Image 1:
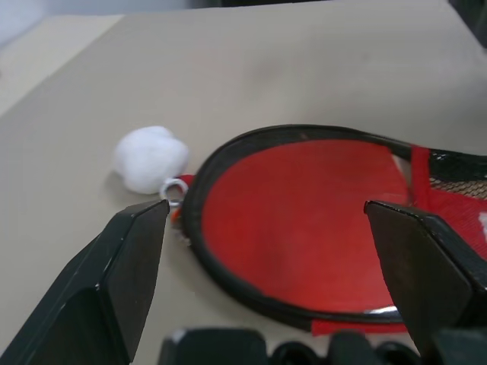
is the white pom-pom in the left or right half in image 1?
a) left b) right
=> a) left
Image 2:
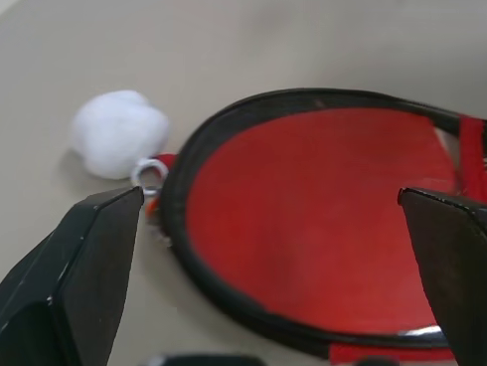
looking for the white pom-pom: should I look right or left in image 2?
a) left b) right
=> a) left
